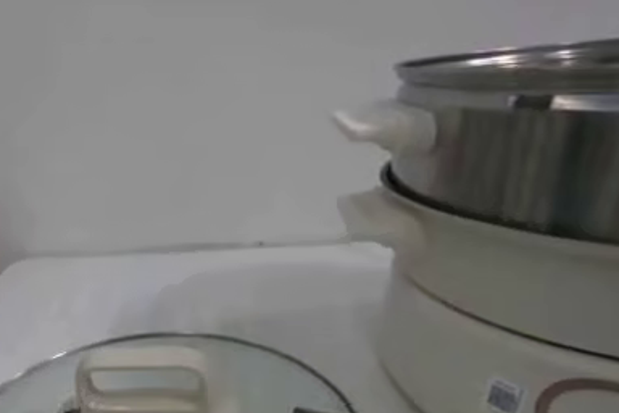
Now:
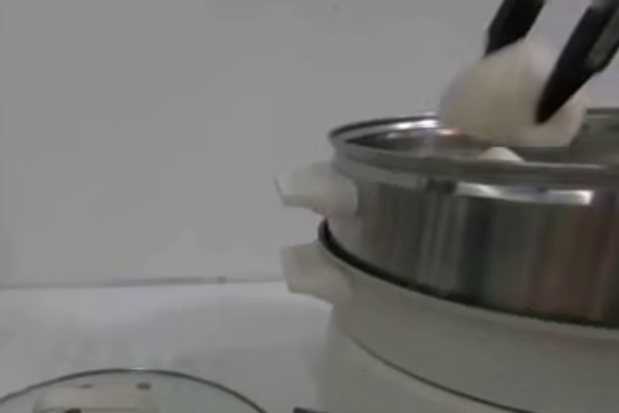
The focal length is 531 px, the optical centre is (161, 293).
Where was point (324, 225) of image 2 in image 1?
[387, 170]
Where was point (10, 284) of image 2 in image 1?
[41, 252]
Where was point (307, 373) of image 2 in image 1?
[360, 335]
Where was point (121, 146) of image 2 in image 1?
[155, 103]
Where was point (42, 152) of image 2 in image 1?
[73, 112]
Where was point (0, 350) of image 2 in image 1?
[35, 317]
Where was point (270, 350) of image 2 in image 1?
[318, 313]
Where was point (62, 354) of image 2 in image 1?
[98, 319]
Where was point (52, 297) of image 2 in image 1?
[85, 264]
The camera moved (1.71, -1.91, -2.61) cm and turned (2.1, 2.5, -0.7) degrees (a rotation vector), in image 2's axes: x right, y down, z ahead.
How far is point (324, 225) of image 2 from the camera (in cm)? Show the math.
In image 1: (387, 170)
Lens distortion: small
With the camera's turn undone = (387, 170) rotated by (-2.1, -2.5, 0.7) degrees = (360, 195)
Parallax in x = 360 - 324 = 36 px
Pixels from centre = 360 - 161 = 199 px
Depth = (focal length * move right - pixels from centre * move ahead) / parallax = (531 * 1.71 - 199 * (-2.61)) / 36 = (908.01 - (-519.39)) / 36 = 1427.4 / 36 = 39.7 cm
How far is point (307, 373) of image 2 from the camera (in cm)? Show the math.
In image 1: (360, 335)
Lens distortion: small
With the camera's turn undone = (360, 335) rotated by (-2.1, -2.5, 0.7) degrees = (334, 356)
Parallax in x = 334 - 307 = 27 px
Pixels from centre = 334 - 161 = 173 px
Depth = (focal length * move right - pixels from centre * move ahead) / parallax = (531 * 1.71 - 173 * (-2.61)) / 27 = (908.01 - (-451.53)) / 27 = 1359.54 / 27 = 50.4 cm
